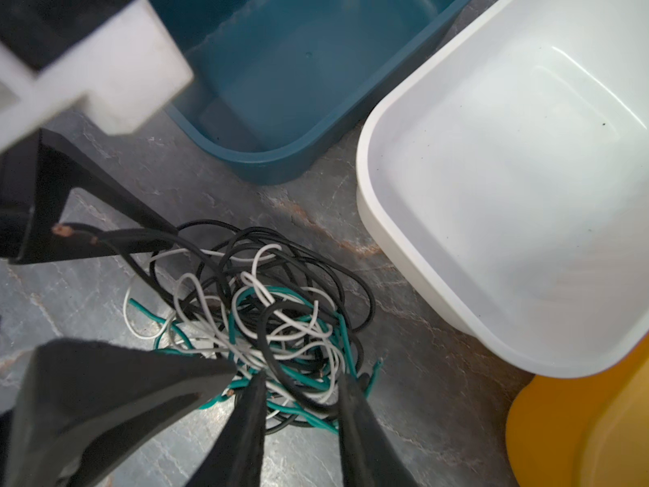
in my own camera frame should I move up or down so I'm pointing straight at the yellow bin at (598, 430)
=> Direction: down.
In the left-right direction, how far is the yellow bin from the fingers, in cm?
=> 13.2 centimetres right.
